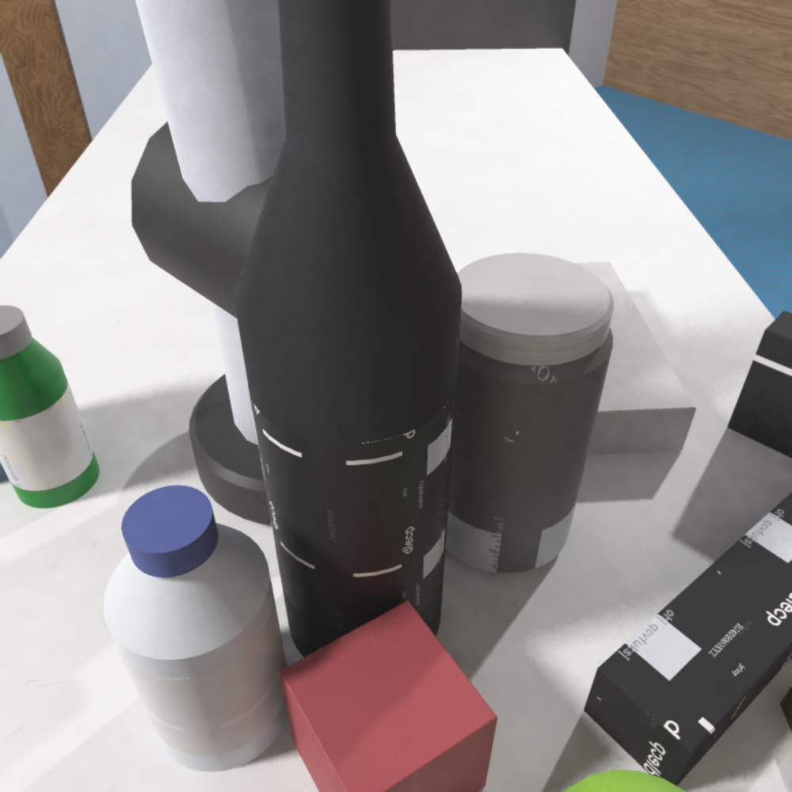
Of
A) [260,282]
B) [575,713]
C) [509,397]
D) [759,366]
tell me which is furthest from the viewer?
[759,366]

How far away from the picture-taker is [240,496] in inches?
15.38

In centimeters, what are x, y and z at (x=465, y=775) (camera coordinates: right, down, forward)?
(2.6, 14.5, 27.7)

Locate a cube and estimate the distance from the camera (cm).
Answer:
[388, 712], 26.2 cm

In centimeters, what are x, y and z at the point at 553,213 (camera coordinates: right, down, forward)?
(15.2, -17.7, 70.5)

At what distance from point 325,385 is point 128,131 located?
31.06 inches

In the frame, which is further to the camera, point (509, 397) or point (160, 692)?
point (509, 397)

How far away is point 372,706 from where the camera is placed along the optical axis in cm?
26.3

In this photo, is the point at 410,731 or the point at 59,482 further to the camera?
the point at 59,482

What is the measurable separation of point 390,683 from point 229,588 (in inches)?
2.79

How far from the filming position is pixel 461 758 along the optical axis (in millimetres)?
263

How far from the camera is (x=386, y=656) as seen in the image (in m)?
0.28

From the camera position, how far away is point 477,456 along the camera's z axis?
327 millimetres

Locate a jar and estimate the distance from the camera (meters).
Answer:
[523,406], 0.301 meters

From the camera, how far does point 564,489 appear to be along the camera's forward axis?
1.125 feet

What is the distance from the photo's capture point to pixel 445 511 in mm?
296

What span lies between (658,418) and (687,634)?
0.15m

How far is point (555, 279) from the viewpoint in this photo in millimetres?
317

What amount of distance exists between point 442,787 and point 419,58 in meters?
1.08
